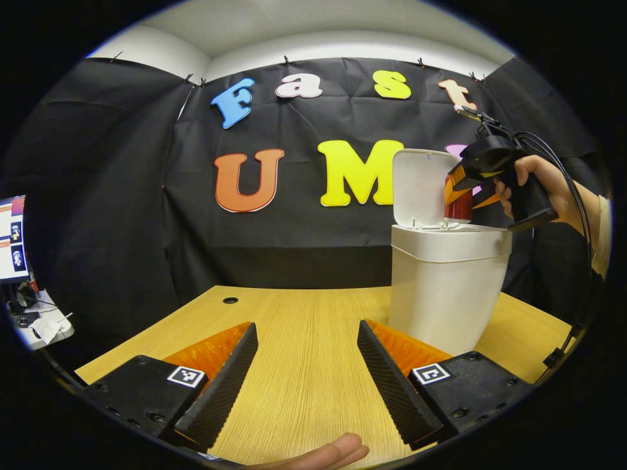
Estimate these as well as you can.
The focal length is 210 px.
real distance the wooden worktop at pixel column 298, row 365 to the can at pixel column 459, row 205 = 43.4 centimeters
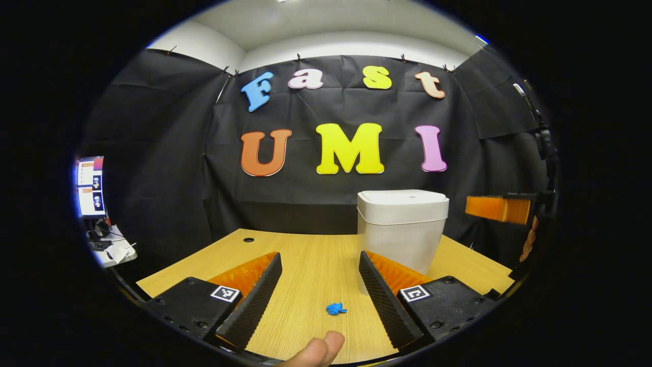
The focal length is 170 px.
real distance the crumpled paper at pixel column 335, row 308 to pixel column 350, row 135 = 78.3 centimeters
